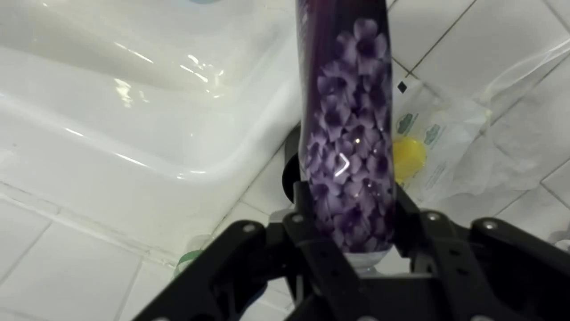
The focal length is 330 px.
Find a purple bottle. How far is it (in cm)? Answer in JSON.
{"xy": [345, 57], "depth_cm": 14.0}
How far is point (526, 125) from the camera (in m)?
0.342
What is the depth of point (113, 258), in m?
0.385
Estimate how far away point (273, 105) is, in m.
0.330
